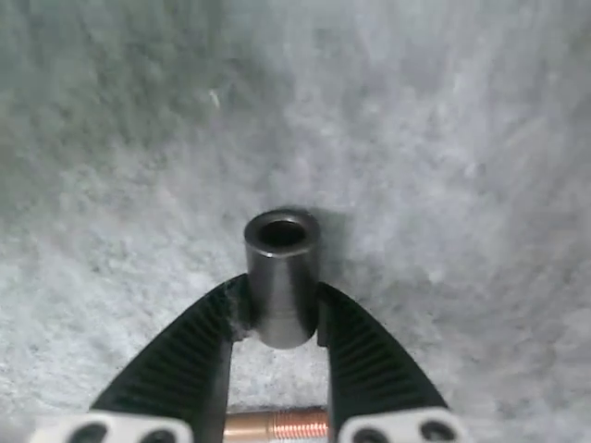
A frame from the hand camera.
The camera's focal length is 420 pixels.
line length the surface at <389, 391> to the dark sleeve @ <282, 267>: 3.5 cm
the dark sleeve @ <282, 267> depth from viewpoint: 9.6 cm
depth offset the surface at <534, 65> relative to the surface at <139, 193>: -3.0 cm
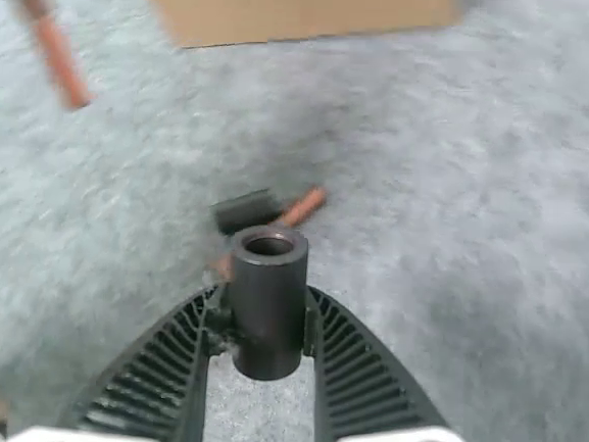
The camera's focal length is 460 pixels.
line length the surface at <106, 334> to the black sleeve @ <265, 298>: 16.8 cm
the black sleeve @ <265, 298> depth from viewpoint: 11.1 cm
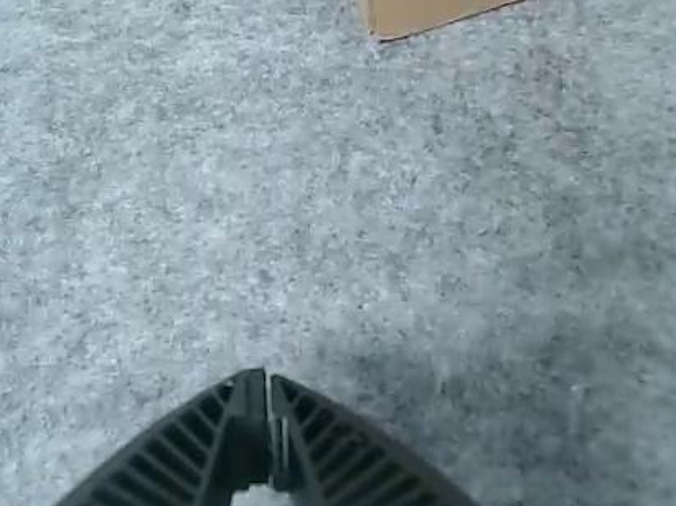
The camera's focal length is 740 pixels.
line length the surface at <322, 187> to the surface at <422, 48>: 5.1 cm
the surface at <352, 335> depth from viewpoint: 17.4 cm
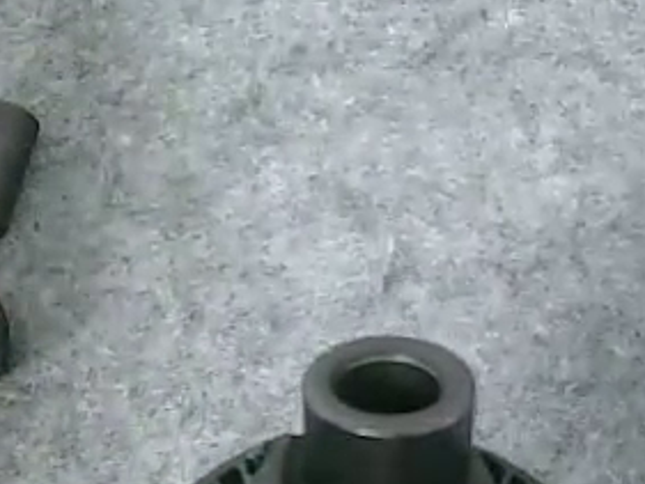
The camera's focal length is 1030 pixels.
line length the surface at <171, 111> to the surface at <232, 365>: 8.2 cm
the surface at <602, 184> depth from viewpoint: 25.9 cm
